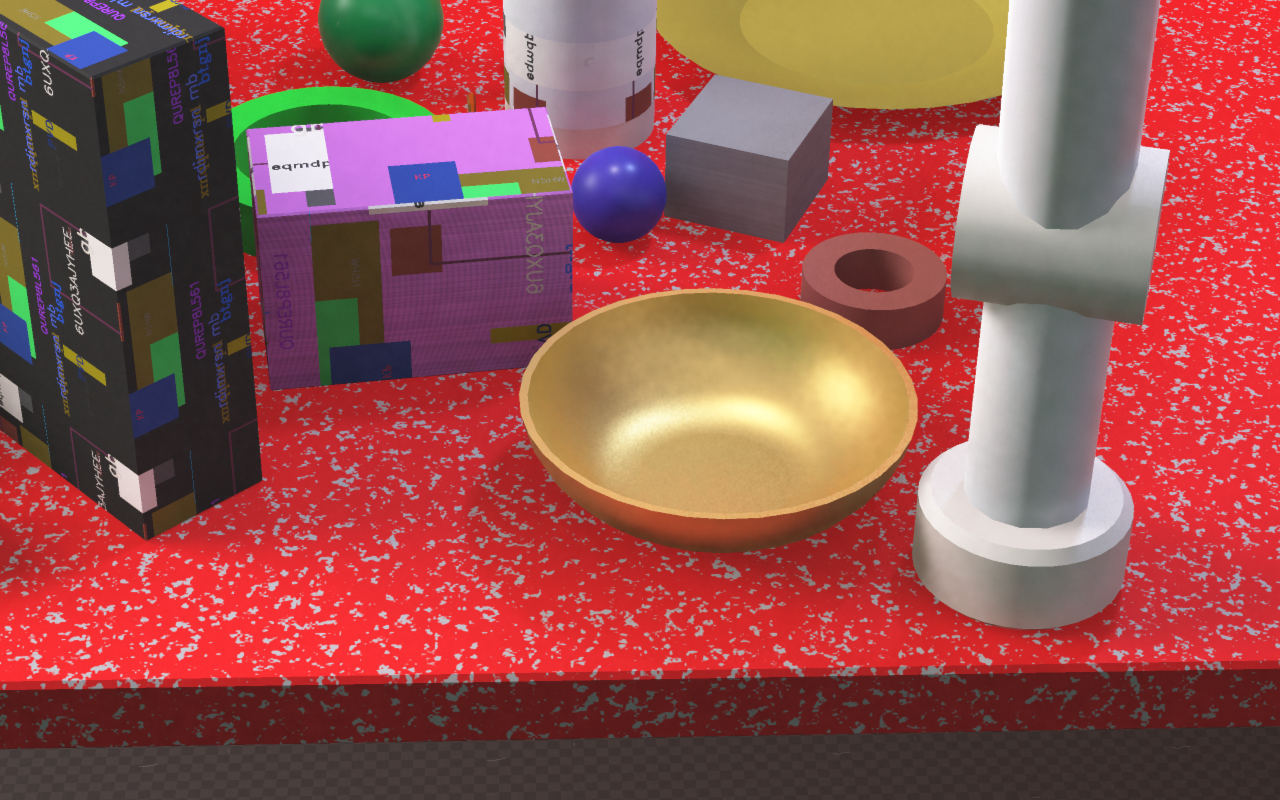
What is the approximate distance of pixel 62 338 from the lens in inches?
35.88

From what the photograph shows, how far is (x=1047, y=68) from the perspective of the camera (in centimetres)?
77.1

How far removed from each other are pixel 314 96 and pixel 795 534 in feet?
1.190

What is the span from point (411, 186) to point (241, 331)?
99 millimetres

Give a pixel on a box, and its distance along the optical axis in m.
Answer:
[410,245], 0.979 m

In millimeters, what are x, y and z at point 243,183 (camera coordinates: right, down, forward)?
(-163, -89, 1084)

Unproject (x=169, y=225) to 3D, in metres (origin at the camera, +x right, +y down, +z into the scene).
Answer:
(-0.156, -0.058, 0.872)

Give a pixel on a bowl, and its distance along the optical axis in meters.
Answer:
(718, 417), 0.989 meters

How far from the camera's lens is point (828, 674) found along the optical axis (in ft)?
2.887

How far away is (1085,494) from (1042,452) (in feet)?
0.104

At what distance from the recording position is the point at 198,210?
87.8 centimetres

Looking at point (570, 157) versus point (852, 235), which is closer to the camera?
point (852, 235)

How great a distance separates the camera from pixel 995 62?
1.214 metres

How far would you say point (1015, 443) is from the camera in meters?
0.869

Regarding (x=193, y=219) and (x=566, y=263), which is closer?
(x=193, y=219)

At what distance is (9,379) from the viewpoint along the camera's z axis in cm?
95.7

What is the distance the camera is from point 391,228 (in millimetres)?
973

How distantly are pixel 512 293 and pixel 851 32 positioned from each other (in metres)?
0.317

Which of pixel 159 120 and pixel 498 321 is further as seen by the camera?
pixel 498 321
